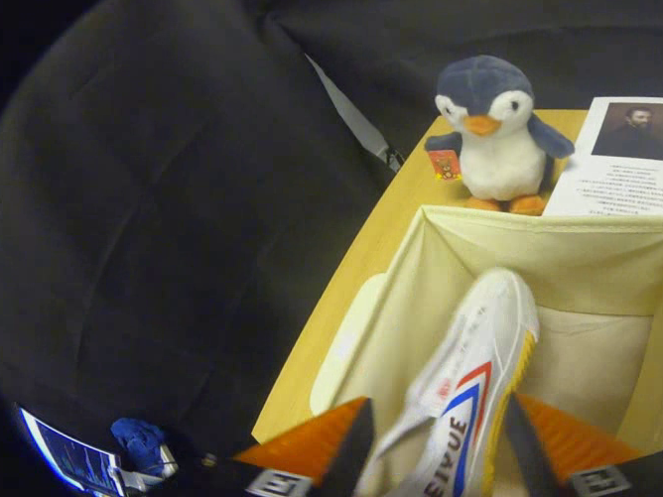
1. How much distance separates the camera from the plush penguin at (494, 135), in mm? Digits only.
279
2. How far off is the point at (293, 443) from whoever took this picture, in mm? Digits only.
95
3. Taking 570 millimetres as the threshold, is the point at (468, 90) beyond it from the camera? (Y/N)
N.
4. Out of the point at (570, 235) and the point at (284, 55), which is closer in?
point at (570, 235)
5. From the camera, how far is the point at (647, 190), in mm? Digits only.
184
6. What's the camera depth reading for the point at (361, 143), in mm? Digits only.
915
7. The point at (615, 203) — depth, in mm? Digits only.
206
